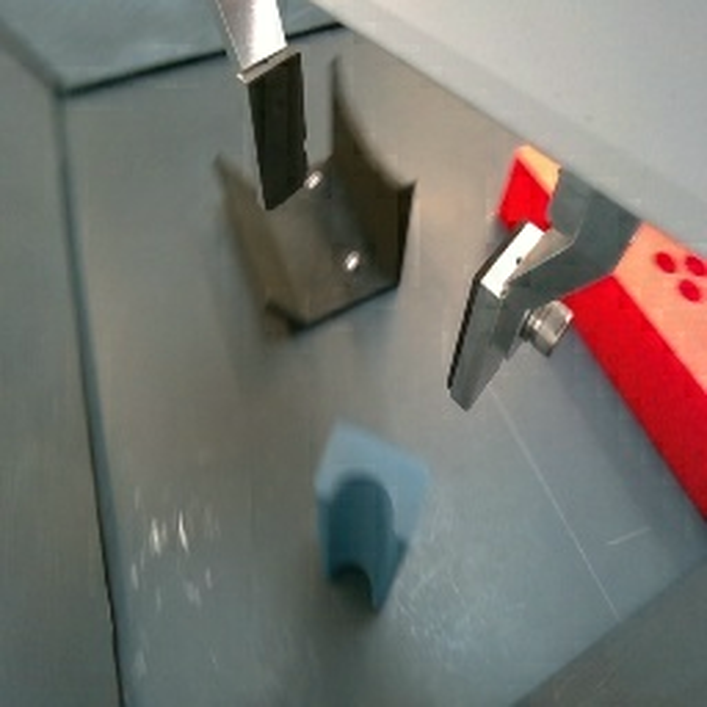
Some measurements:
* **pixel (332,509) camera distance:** 17.0 cm
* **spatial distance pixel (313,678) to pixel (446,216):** 27.7 cm
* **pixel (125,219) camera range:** 35.4 cm
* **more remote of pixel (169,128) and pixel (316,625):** pixel (169,128)
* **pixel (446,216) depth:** 36.6 cm
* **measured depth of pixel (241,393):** 28.9 cm
